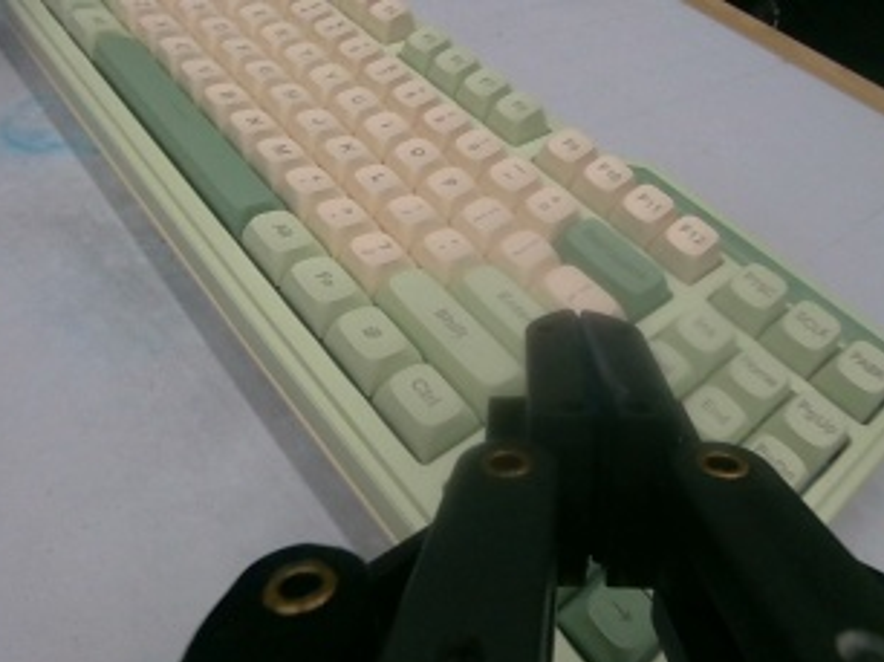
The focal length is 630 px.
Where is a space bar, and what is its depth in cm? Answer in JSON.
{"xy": [212, 166], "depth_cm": 19.7}
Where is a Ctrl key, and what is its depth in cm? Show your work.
Pixel: (429, 414)
Opposite edges: (394, 374), (451, 443)
Size in the image = √((451 − 394)² + (443 − 374)²) = 89 px
Actual size ≈ 2.2 cm
Distance from the camera = focal length × actual size / size in the image = 630 × 2.2 / 89 = 15.6 cm
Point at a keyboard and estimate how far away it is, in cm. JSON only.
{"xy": [391, 212], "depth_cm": 19.4}
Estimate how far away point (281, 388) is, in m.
0.172
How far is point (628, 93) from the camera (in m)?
0.343
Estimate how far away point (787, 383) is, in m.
0.170
